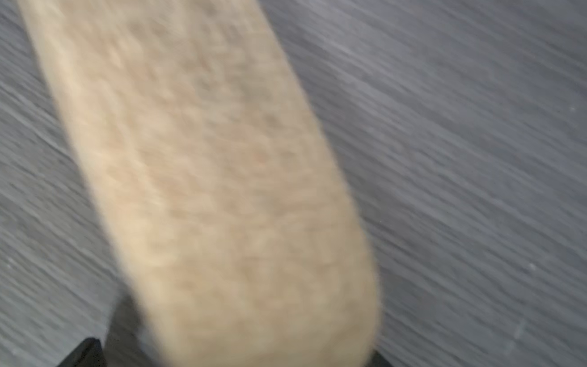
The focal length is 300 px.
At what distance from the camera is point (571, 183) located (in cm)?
12.4

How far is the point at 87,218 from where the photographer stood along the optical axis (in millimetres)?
91

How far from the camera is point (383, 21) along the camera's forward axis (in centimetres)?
11.8

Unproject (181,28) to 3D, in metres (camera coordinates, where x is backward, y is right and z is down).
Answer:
(-0.071, -0.028, -0.037)

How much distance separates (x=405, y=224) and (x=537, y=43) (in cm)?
7.8

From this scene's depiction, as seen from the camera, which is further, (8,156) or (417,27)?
(417,27)

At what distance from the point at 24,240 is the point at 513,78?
0.589 ft

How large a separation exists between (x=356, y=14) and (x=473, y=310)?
4.02 inches

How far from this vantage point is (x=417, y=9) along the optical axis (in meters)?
0.121

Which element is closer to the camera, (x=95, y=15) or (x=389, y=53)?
(x=95, y=15)

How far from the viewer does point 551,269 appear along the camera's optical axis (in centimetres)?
11.9

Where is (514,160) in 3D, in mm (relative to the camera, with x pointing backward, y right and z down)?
(-121, 73, -7)

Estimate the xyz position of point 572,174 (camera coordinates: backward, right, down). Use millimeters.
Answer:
(-124, 91, -3)

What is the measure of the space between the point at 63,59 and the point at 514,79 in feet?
0.476

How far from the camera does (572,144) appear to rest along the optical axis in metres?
0.125

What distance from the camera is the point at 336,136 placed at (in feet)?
0.361

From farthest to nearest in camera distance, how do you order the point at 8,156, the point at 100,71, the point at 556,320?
the point at 556,320, the point at 8,156, the point at 100,71

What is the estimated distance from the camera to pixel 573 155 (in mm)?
125

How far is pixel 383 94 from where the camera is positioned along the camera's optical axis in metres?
0.115

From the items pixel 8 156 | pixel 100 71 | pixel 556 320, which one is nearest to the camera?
pixel 100 71

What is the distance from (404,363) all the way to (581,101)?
10.4 cm

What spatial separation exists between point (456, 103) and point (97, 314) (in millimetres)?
141

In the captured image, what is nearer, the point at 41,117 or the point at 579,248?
the point at 41,117
